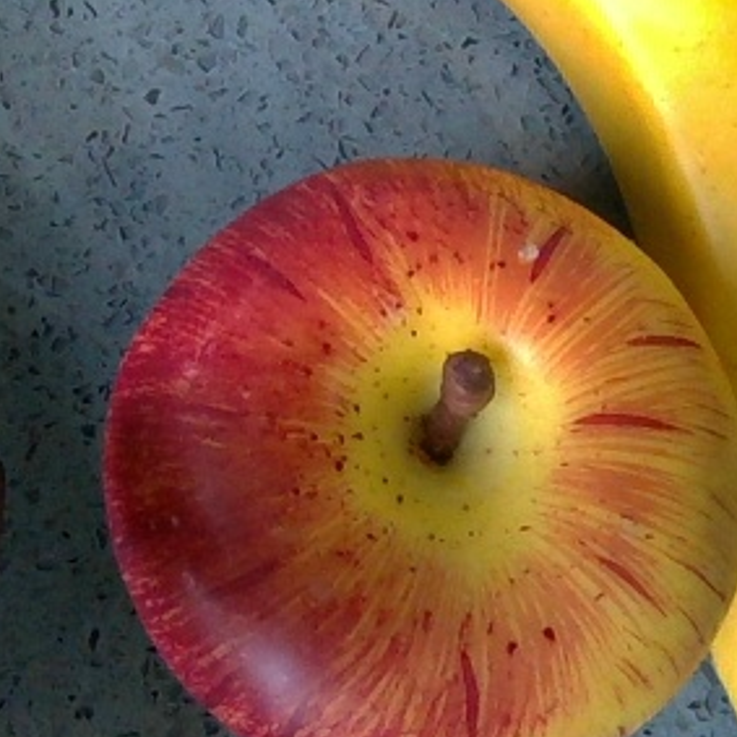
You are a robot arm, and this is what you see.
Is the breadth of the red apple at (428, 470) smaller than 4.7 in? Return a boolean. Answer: true
